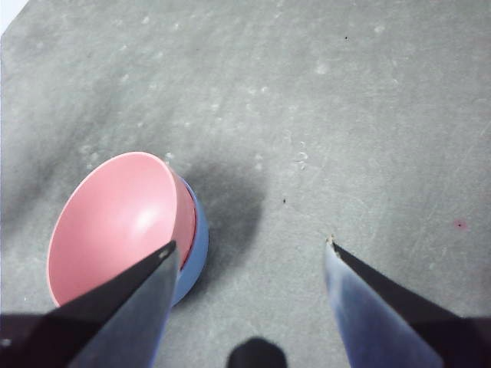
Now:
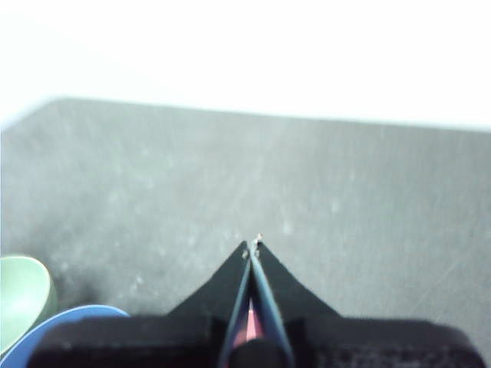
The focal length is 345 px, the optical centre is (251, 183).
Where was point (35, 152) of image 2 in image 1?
[38, 50]
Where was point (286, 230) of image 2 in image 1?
[320, 69]
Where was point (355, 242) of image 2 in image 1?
[409, 64]
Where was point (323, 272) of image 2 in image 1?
[370, 107]
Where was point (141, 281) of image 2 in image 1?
[172, 157]
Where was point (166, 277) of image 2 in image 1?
[196, 148]
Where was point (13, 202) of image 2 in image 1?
[32, 106]
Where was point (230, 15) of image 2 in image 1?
out of view
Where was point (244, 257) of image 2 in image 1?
on the gripper
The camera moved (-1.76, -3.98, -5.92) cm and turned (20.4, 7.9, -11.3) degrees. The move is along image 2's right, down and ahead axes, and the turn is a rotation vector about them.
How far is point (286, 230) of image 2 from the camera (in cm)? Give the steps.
In image 1: (320, 69)
Lens distortion: small
Without the rotation = (320, 69) rotated by (-20.4, -7.9, 11.3) degrees = (277, 206)
Shift in y = 206 - 230 = -24 px
Pixels from centre = 206 - 183 = 23 px
Depth = (focal length × move down - pixels from centre × move ahead) / shift = (345 × (-3.98) - 23 × (-5.92)) / (-24) = (-1373.1 - (-136.16)) / (-24) = -1236.94 / (-24) = 51.5 cm
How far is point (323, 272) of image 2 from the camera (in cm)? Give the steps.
In image 1: (370, 107)
Lens distortion: small
Without the rotation = (370, 107) rotated by (-20.4, -7.9, 11.3) degrees = (318, 251)
Shift in y = 251 - 272 = -21 px
Pixels from centre = 251 - 183 = 68 px
Depth = (focal length × move down - pixels from centre × move ahead) / shift = (345 × (-3.98) - 68 × (-5.92)) / (-21) = (-1373.1 - (-402.56)) / (-21) = -970.54 / (-21) = 46.2 cm
